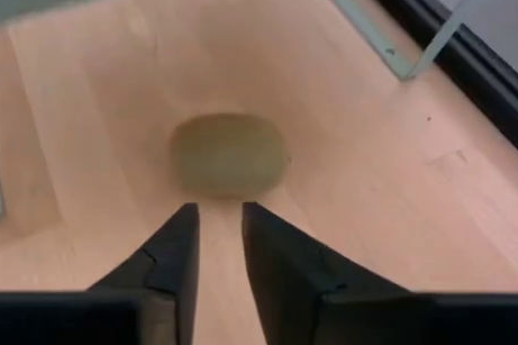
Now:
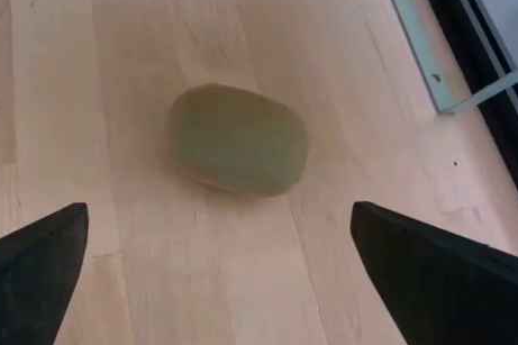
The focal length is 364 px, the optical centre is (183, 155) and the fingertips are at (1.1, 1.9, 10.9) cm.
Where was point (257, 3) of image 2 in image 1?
[220, 40]
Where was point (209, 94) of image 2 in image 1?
[194, 126]
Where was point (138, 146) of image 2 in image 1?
[154, 181]
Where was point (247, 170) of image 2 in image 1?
[243, 175]
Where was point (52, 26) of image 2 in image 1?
[63, 109]
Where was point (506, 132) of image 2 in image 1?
[463, 78]
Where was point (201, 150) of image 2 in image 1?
[202, 170]
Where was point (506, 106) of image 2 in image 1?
[456, 55]
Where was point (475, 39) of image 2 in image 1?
[409, 9]
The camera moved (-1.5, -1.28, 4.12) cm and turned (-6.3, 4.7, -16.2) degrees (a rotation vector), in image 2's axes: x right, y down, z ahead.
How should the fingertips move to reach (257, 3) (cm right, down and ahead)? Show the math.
Match in image 1: (220, 40)
Lens distortion: small
Without the rotation = (220, 40) rotated by (6.3, -4.7, 16.2) degrees = (229, 7)
Shift in x = 229 - 257 = -28 px
Pixels from centre = 229 - 183 = 46 px
Depth = (focal length * move right - pixels from centre * move ahead) / shift = (364 * (-1.5) - 46 * 4.12) / (-28) = (-546 - 189.52) / (-28) = -735.52 / (-28) = 26.3 cm
Right of the camera = (x - centre x) * depth / focal length = (257 - 183) * 26.3 / 364 = 5.3 cm
Down from the camera = (y - centre y) * depth / focal length = (3 - 155) * 26.3 / 364 = -11.0 cm
From the fingertips = (right, down, depth) - fingertips = (5.3, -11.0, 26.3) - (1.1, 1.9, 10.9) = (4.2, -12.9, 15.4) cm
If I closed now, would that point be between the fingertips? no
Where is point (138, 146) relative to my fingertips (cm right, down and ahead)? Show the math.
Match in image 1: (154, 181)
Lens distortion: small
Without the rotation = (154, 181) rotated by (6.3, -4.7, 16.2) degrees = (124, 128)
Shift in y = 128 - 146 = -18 px
Pixels from centre = 128 - 155 = -27 px
Depth = (focal length * move down - pixels from centre * move ahead) / shift = (364 * (-1.28) - (-27) * 4.12) / (-18) = (-465.92 - (-111.24)) / (-18) = -354.68 / (-18) = 19.7 cm
Right of the camera = (x - centre x) * depth / focal length = (138 - 183) * 19.7 / 364 = -2.4 cm
Down from the camera = (y - centre y) * depth / focal length = (146 - 155) * 19.7 / 364 = -0.5 cm
From the fingertips = (right, down, depth) - fingertips = (-2.4, -0.5, 19.7) - (1.1, 1.9, 10.9) = (-3.5, -2.4, 8.8) cm
If I closed now, would that point be between the fingertips? no
